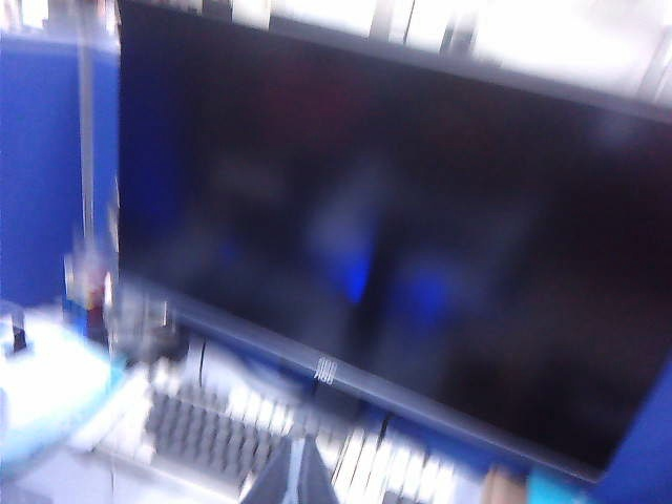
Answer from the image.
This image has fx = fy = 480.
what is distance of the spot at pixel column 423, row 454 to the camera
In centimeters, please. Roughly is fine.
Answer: 70 centimeters.
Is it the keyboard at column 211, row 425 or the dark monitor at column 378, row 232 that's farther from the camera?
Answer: The keyboard.
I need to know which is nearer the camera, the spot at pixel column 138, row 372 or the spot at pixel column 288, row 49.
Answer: The spot at pixel column 288, row 49.
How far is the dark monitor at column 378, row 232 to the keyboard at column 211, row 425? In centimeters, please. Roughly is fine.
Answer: 35 centimeters.
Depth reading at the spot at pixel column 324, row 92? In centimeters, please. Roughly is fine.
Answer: 45 centimeters.
